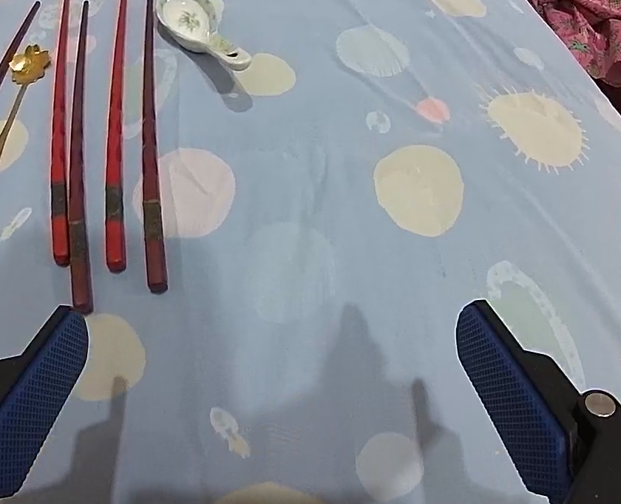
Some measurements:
In this image, the depth of the point at x=313, y=368 is roughly 16.2 cm.
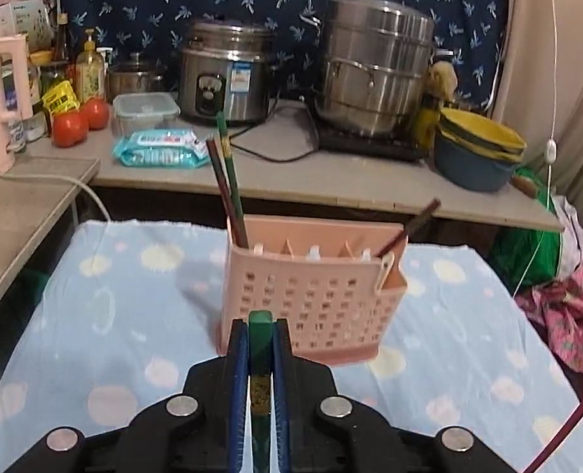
In this image, the depth of the point at x=46, y=416 is roughly 28.8 cm.
